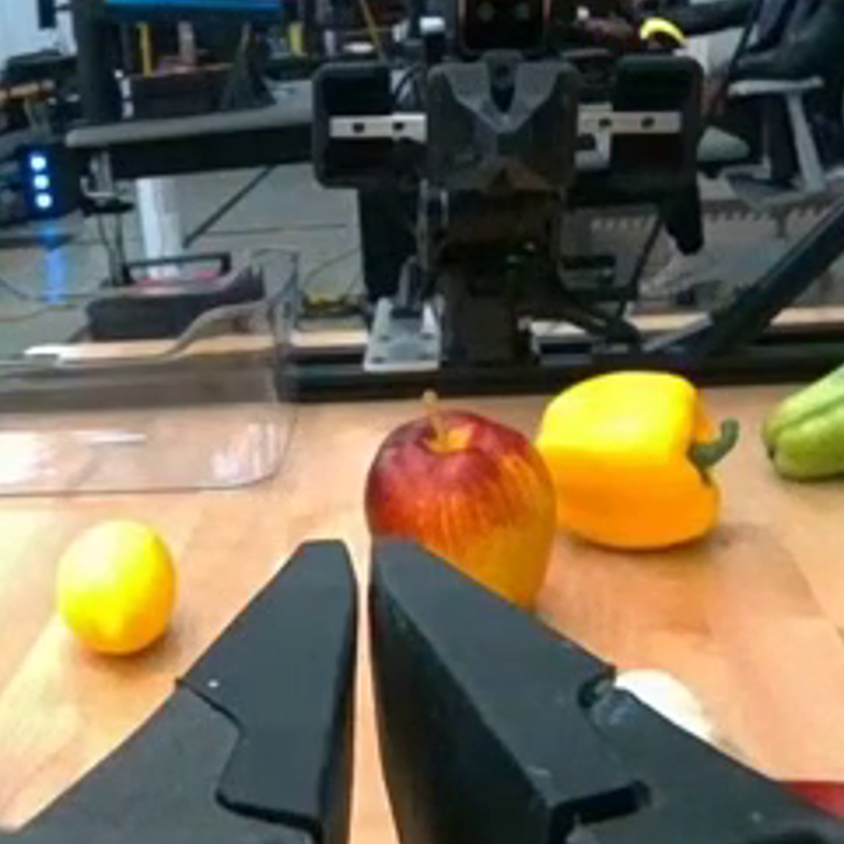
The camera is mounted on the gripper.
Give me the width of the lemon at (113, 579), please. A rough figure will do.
The width of the lemon at (113, 579) is 5 centimeters.
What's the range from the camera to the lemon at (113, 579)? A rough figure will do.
The camera's distance to the lemon at (113, 579) comes out to 47 centimeters.
